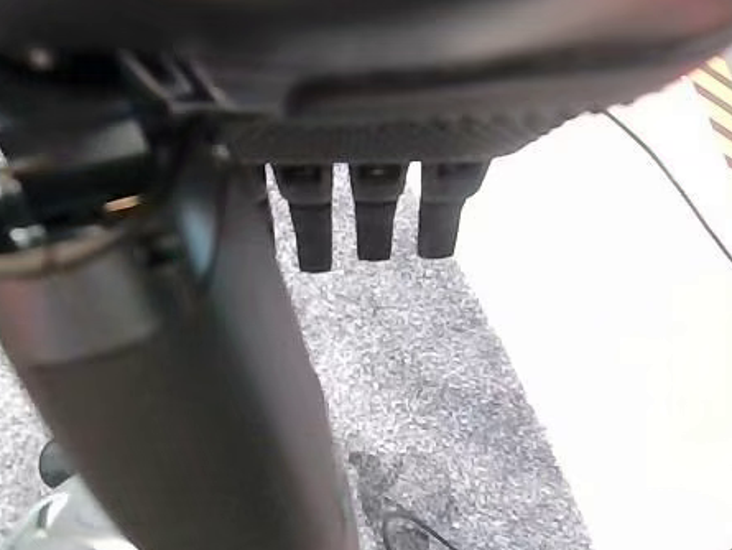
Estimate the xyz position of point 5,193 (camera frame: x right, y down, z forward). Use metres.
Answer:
(-0.044, -0.010, 0.057)

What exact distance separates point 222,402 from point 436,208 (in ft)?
0.269

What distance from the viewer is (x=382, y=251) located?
0.152 meters

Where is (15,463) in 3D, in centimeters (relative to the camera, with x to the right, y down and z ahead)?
(-32.5, 17.4, 42.3)

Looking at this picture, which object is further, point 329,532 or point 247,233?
point 329,532

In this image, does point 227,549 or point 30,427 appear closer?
point 227,549

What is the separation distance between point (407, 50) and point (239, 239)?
1.24 inches

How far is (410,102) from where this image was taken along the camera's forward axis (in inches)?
2.46

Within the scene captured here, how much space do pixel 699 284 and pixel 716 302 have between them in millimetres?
30

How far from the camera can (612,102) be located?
0.214ft

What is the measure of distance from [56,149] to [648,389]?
65.6 cm

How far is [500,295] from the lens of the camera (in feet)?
1.886

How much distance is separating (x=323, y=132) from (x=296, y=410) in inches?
1.77

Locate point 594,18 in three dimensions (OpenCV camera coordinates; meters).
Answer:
(0.023, -0.026, 0.053)

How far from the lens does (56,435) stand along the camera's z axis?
6.5 cm

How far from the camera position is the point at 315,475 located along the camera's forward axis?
0.086 metres

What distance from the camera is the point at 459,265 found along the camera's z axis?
57.3 cm

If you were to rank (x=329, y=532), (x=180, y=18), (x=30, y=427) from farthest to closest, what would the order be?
(x=30, y=427)
(x=329, y=532)
(x=180, y=18)

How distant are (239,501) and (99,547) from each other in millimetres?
128

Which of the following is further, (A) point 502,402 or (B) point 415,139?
(A) point 502,402

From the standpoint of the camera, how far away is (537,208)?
622mm

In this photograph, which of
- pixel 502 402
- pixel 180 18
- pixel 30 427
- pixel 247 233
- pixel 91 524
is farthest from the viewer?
pixel 502 402

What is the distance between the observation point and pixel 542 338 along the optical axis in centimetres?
57.2
